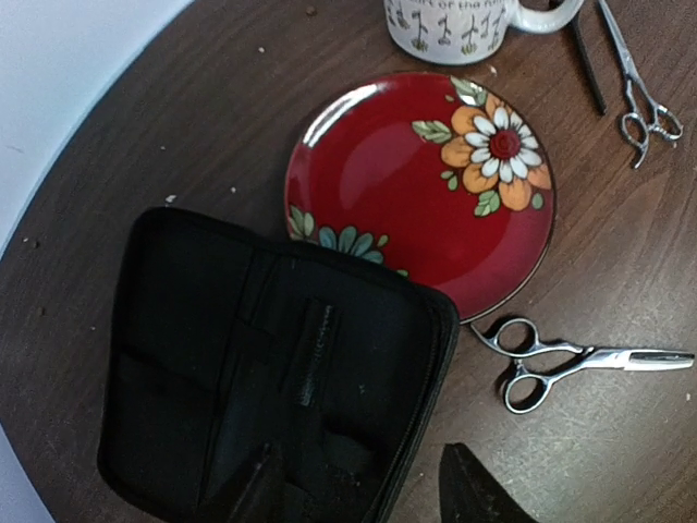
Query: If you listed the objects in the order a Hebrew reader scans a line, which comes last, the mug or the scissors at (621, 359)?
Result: The mug.
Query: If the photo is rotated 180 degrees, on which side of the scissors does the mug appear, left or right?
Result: Right.
